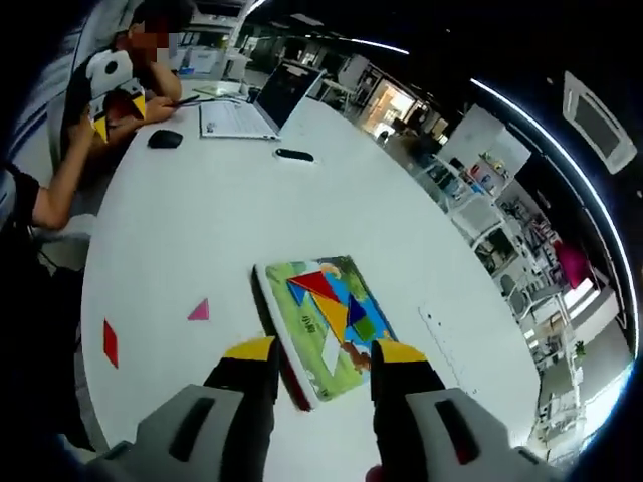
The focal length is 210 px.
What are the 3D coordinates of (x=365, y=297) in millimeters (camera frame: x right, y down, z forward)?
(66, 89, 328)

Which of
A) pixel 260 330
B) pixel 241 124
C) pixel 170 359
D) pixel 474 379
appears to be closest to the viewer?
pixel 170 359

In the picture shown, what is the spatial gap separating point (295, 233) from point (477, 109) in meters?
5.426

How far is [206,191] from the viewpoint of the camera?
1.176ft

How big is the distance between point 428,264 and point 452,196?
438.9 centimetres

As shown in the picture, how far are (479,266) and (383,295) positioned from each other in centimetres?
64.4

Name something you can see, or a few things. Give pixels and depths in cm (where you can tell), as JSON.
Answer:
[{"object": "pink triangle", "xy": [199, 310], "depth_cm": 22.7}, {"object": "mouse", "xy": [164, 139], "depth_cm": 37.1}, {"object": "red triangle", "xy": [313, 284], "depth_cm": 30.6}, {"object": "sheet", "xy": [328, 321], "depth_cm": 27.3}, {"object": "seated person", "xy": [90, 122]}, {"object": "laptop", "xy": [252, 109], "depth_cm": 70.5}]

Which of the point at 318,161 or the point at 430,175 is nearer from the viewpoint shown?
the point at 318,161

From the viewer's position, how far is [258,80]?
381.6cm

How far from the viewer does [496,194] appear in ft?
8.723

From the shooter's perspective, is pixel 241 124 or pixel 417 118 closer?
pixel 241 124

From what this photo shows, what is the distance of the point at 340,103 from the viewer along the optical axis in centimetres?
476.6

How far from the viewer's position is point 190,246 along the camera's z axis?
276 millimetres

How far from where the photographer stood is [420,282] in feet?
1.508

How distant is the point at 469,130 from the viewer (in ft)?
11.519

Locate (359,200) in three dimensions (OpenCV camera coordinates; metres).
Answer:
(0.098, -0.118, 0.582)

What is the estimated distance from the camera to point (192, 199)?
332mm

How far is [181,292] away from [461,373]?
53.8cm
